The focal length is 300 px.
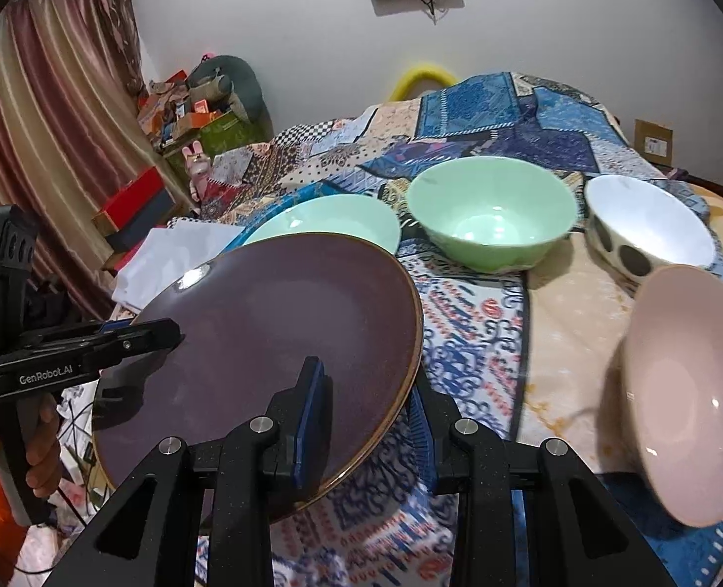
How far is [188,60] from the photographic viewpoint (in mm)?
1264

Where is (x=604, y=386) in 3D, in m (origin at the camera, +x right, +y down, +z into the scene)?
(0.146, 0.055, 0.133)

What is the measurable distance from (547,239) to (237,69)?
1.782m

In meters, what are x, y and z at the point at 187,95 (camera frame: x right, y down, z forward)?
(-0.986, -1.129, 1.252)

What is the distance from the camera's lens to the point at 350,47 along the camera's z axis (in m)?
1.145

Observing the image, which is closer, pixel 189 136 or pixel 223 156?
pixel 223 156

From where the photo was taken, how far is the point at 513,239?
0.246 meters

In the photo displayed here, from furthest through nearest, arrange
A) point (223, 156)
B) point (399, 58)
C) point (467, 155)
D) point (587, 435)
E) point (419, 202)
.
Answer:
point (399, 58)
point (223, 156)
point (467, 155)
point (419, 202)
point (587, 435)

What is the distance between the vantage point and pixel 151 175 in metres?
0.849

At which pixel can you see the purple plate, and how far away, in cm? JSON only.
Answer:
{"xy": [270, 332], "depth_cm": 15.3}

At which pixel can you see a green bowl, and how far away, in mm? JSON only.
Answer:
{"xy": [492, 214], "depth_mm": 269}

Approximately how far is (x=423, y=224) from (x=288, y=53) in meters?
1.636

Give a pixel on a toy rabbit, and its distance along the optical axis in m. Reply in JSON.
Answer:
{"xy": [196, 165], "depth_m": 0.864}

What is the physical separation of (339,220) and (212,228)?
1.456ft

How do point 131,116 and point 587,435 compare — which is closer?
point 587,435

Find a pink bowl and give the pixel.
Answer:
[690,387]

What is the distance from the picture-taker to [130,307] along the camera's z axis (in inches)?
23.85

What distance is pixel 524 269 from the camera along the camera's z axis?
0.210 meters

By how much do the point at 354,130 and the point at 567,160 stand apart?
0.524 meters

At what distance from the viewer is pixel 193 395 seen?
138 millimetres

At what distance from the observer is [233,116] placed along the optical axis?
4.419 feet
